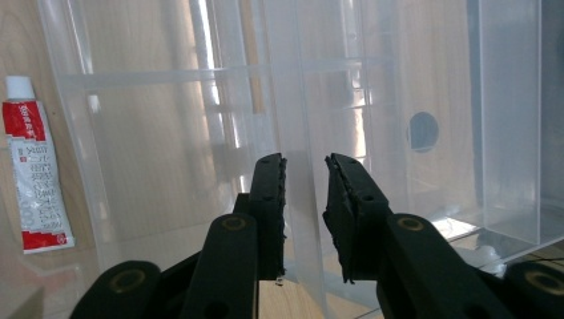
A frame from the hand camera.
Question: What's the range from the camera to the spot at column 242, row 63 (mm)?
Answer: It's roughly 261 mm from the lens.

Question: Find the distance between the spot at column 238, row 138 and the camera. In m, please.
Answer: It's roughly 0.262 m from the lens.

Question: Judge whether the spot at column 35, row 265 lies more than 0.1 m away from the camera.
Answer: Yes.

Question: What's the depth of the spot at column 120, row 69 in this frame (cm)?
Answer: 23.3 cm or so.

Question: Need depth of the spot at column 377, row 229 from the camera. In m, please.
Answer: 0.074 m or so.

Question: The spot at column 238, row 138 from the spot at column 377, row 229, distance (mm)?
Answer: 202 mm

